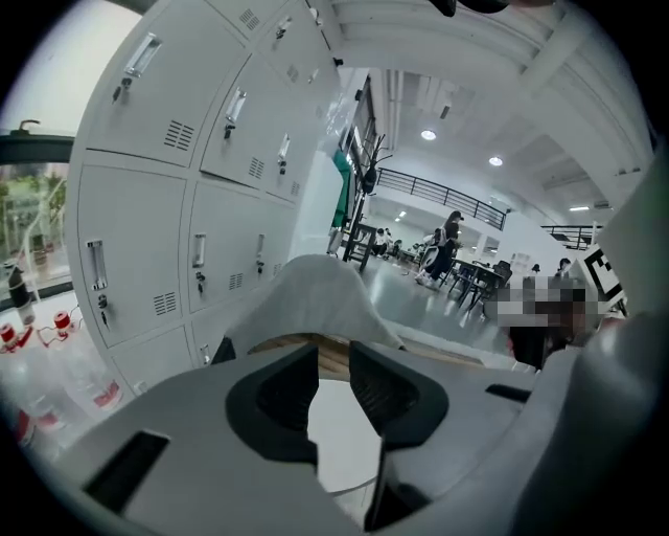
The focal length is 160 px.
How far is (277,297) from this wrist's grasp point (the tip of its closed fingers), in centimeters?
38.7

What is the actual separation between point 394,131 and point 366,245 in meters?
4.909

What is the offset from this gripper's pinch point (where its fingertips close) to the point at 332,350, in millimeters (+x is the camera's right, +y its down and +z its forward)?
(-4, 546, 951)

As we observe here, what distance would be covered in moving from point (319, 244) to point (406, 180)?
5781 millimetres

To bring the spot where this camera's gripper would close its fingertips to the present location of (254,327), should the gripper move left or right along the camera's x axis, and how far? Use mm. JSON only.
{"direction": "left", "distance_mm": 221}

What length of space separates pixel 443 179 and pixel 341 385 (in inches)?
273.17

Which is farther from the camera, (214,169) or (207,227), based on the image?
(207,227)

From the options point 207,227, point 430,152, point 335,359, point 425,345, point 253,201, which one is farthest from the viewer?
point 430,152

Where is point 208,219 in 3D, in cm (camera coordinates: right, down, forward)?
(-38.1, -14.7, 40.4)

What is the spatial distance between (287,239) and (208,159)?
23.32 inches

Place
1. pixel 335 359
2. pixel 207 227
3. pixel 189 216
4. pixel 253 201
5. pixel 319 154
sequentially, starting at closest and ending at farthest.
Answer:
pixel 189 216
pixel 207 227
pixel 253 201
pixel 319 154
pixel 335 359

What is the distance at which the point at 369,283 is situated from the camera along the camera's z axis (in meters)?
2.164

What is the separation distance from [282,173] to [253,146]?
175 mm

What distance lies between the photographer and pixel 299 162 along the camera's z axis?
0.709m

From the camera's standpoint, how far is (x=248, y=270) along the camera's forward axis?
0.663 metres

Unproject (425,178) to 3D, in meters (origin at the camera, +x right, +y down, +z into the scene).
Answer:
(3.479, -3.292, 4.942)

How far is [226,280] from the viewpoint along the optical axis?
55.4 centimetres

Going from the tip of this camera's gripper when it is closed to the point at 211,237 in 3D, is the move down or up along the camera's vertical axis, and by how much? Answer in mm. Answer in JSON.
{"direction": "up", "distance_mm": 150}

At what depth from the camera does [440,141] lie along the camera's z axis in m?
4.081

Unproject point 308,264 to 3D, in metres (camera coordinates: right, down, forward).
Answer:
(-0.076, -0.008, 0.508)

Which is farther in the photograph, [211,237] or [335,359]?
[335,359]

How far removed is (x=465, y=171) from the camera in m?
4.265

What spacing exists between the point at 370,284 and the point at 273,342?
149.4 cm

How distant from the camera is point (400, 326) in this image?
129.1cm

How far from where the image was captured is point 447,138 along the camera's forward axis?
150.57 inches

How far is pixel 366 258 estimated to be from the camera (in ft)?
8.383

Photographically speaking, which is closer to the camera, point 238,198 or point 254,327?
point 254,327
